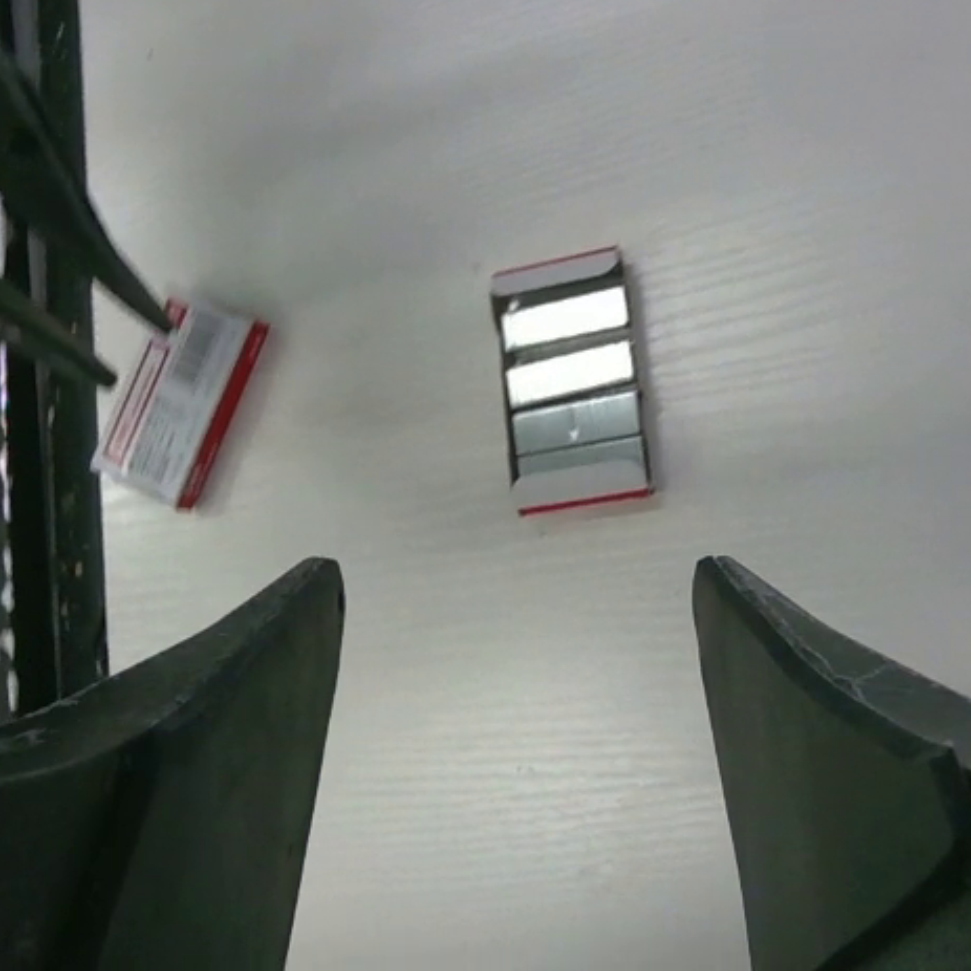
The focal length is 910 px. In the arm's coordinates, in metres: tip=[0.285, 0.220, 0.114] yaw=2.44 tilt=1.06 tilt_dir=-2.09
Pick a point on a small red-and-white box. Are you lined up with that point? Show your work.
Small red-and-white box: pixel (181, 393)
Where the gripper would land if lowered vertically: (642, 585)
Error right in the picture ≈ -0.151 m
Error up in the picture ≈ 0.064 m
Picture right, in the arm's axes = (cos(yaw), sin(yaw)) = (cos(2.44), sin(2.44)) = (-0.764, 0.645)
Picture up, in the arm's axes = (-sin(yaw), cos(yaw)) = (-0.645, -0.764)
Move = error right * picture right + error up * picture up = -0.151 * (-0.764, 0.645) + 0.064 * (-0.645, -0.764) = (0.074, -0.146) m
Target = tip + move = (0.285, 0.220) + (0.074, -0.146) = (0.359, 0.074) m
Distance to move = sqrt(0.074^2 + (-0.146)^2) = 0.164 m
Lined up (within 0.02 m)? 0.164 >= 0.02, so no
